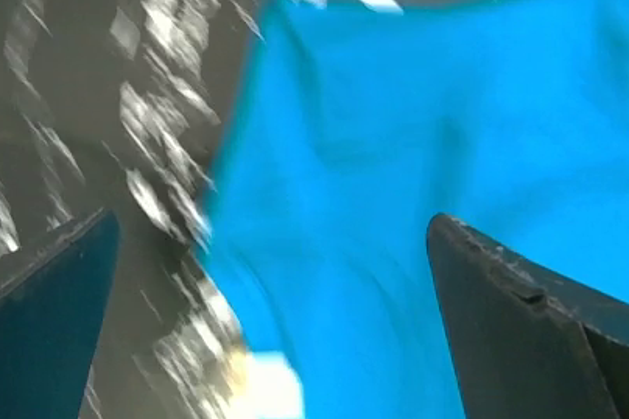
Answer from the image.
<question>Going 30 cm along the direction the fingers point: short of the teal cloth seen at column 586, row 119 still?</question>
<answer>nope</answer>
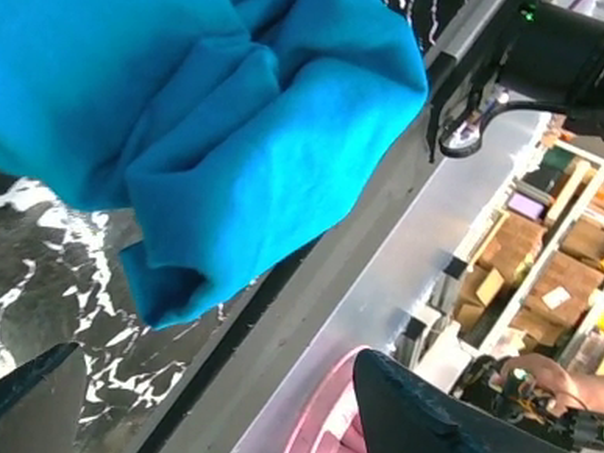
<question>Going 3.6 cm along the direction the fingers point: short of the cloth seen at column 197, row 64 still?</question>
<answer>yep</answer>
